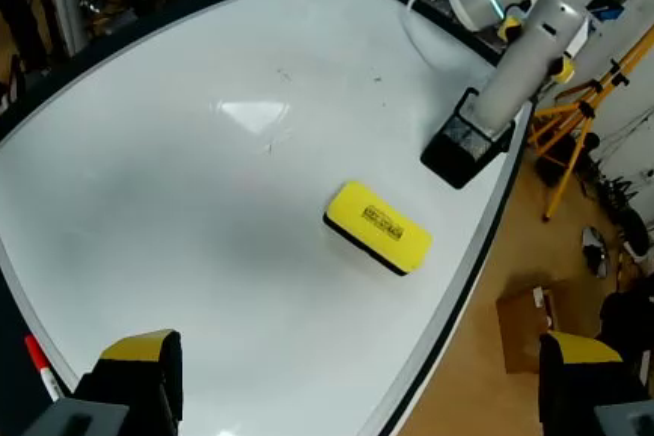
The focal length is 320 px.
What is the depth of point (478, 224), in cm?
40.0
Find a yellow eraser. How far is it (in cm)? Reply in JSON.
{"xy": [357, 214], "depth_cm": 31.8}
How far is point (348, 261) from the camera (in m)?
0.318
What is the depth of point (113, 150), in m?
0.283
